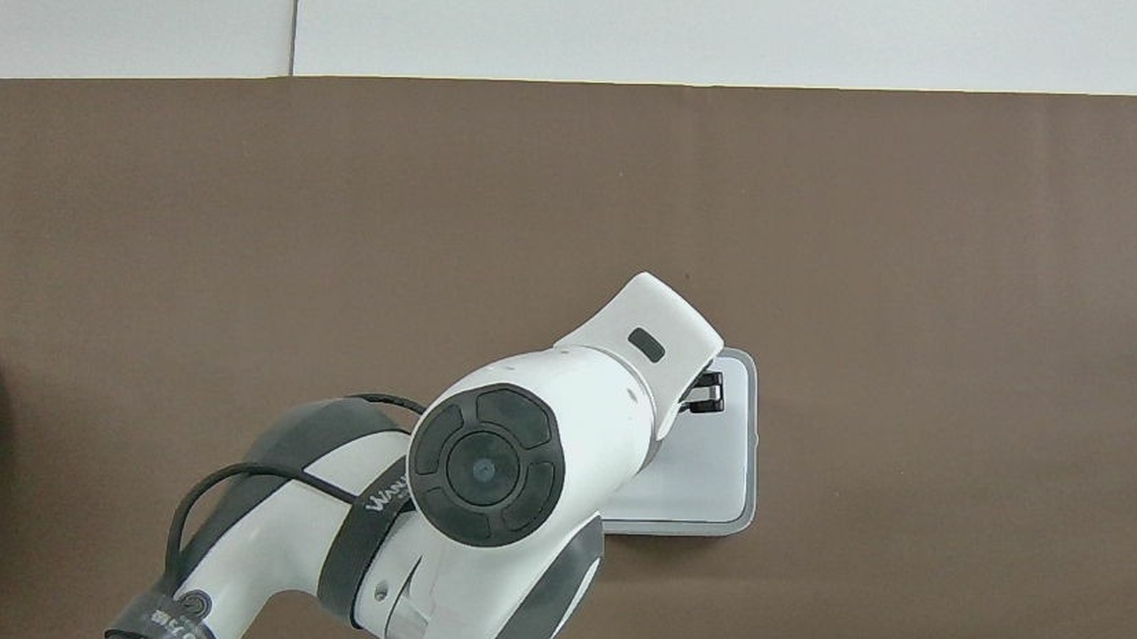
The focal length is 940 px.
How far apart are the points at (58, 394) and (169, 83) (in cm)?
32.2
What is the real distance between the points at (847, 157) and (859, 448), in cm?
28.8
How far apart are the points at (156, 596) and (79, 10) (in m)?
0.81
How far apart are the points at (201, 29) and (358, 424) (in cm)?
67.8
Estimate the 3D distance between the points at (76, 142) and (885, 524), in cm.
86.7
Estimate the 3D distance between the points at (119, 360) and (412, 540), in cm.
59.0
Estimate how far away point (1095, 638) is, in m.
0.86
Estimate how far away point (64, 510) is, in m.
0.86
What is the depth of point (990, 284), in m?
0.90
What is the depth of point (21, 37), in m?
0.94
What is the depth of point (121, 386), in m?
0.89
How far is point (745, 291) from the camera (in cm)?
89.9
